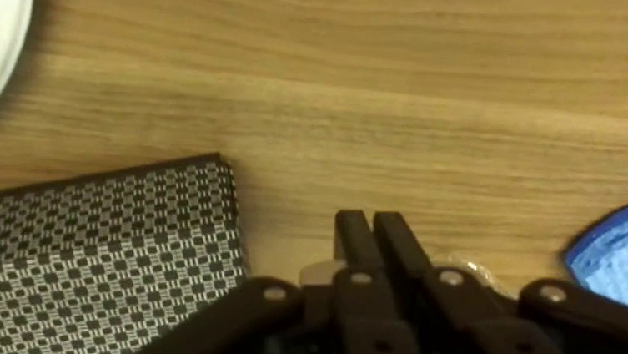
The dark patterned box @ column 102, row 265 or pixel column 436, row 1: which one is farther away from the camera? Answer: pixel column 436, row 1
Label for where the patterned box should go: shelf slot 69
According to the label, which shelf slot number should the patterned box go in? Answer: The patterned box should go in shelf slot 69.
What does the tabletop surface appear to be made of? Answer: The tabletop appears to be made of wood or a wood-look laminate.
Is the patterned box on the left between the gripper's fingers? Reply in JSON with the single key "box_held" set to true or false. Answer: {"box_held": false}
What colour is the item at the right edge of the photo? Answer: The item at the right edge is blue.
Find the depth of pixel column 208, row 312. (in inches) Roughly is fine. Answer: approximately 4 inches
